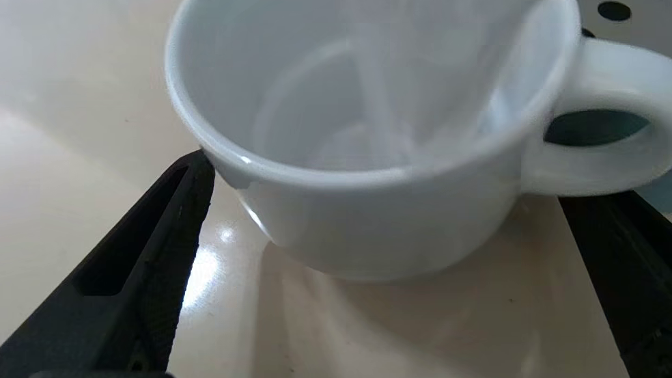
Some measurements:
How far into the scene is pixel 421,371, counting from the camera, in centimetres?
About 13cm.
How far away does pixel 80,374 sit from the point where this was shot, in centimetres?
About 6cm.
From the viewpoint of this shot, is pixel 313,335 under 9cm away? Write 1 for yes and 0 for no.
0
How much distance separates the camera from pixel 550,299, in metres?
About 0.13m.
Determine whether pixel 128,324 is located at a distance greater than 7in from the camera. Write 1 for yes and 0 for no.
0
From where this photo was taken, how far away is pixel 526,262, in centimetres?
About 14cm.
